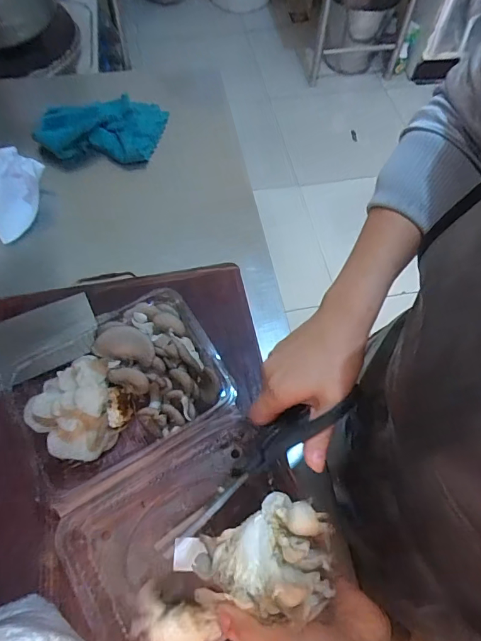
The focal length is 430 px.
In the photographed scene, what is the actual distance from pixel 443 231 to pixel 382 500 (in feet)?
0.73

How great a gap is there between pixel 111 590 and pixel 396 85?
2.50 m

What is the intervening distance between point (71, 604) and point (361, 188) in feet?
5.88

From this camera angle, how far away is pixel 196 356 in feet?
1.56

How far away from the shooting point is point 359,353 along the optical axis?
0.34 meters

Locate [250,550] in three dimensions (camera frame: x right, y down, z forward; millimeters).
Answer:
(7, 175, 326)

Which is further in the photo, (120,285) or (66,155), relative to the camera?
(66,155)

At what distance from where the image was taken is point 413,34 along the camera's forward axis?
1965 mm

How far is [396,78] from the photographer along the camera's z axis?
215.8 cm

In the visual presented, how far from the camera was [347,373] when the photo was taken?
0.34 meters

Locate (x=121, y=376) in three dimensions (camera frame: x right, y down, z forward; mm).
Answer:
(-122, 58, 439)

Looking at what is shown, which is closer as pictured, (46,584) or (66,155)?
(46,584)

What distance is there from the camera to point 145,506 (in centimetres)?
44.4

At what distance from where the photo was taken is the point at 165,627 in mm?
385

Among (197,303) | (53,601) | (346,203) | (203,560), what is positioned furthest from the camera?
(346,203)

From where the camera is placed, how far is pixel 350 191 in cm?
183.3

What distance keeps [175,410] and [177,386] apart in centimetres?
2.6

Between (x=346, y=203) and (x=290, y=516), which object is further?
(x=346, y=203)

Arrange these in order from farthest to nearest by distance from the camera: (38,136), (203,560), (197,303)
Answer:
(38,136), (197,303), (203,560)

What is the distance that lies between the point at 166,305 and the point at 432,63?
7.423 ft

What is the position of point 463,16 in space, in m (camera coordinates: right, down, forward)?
(0.984, -1.344, 1.884)

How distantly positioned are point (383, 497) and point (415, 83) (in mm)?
2383

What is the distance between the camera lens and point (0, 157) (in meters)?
0.65
